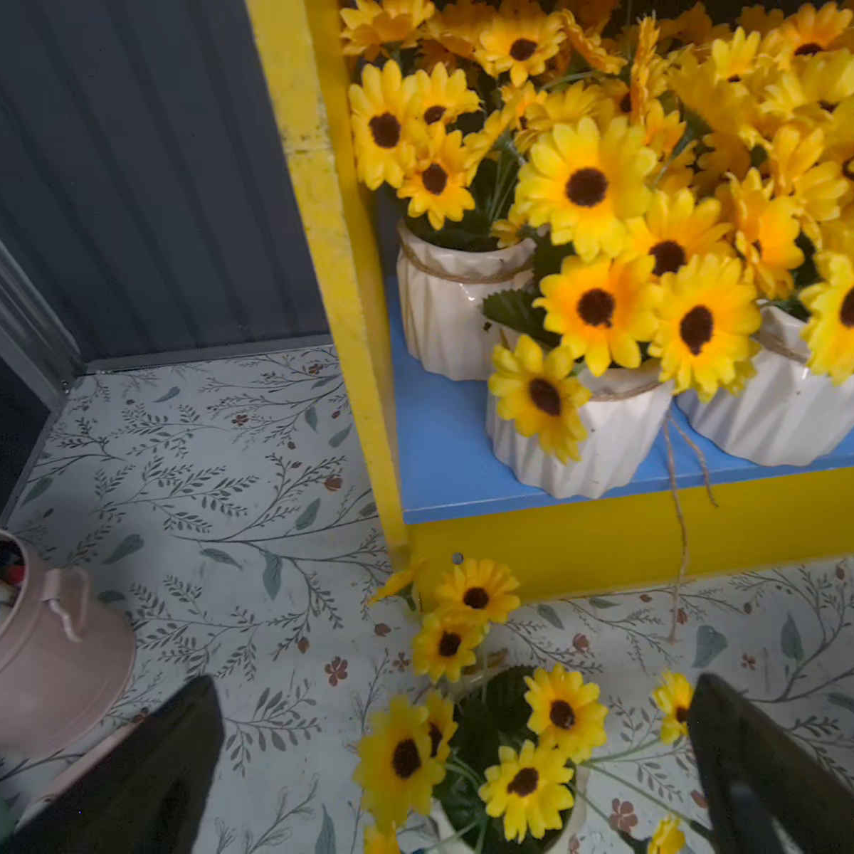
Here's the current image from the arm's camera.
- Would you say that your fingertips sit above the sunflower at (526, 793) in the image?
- Yes
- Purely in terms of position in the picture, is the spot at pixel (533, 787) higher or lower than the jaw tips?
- Lower
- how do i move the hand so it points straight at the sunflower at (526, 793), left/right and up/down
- Right 1 in, then down 5 in
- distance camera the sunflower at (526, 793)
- Approximately 8 in
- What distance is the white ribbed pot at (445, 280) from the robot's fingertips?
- Approximately 8 in
